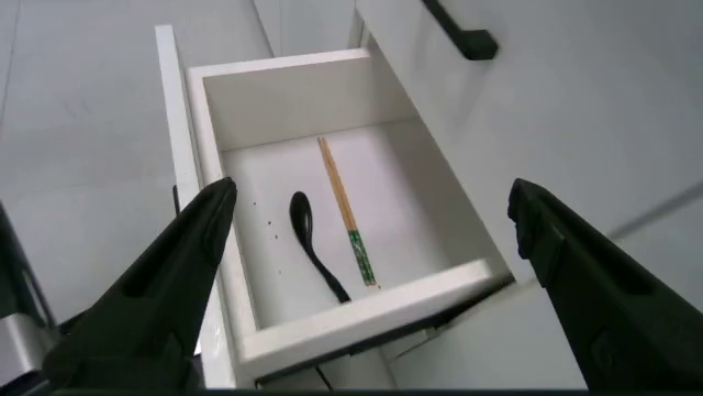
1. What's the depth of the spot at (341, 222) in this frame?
About 46.2cm.
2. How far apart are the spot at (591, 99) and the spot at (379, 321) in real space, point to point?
About 21.4cm.
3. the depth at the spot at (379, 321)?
About 29.4cm.
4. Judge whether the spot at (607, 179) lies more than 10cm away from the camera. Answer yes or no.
Yes.
